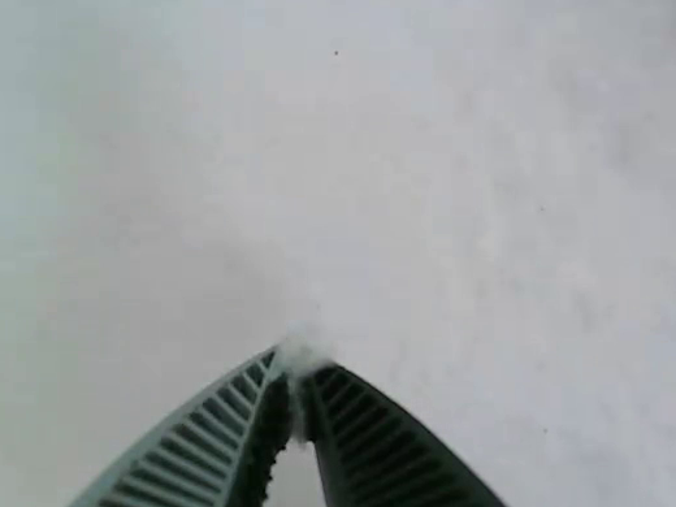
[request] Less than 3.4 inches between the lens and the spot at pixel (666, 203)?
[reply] No
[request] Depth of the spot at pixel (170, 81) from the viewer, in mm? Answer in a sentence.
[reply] The range from the camera to the spot at pixel (170, 81) is 150 millimeters.
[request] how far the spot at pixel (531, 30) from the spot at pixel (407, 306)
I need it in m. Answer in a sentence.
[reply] The distance separating the spot at pixel (531, 30) and the spot at pixel (407, 306) is roughly 0.069 meters.
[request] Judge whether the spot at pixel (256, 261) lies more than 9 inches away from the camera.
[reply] No
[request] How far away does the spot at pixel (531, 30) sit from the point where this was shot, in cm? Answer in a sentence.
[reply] From the lens, the spot at pixel (531, 30) is about 12.9 centimeters away.
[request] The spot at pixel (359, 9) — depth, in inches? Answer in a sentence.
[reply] The spot at pixel (359, 9) is at a depth of 5.4 inches.
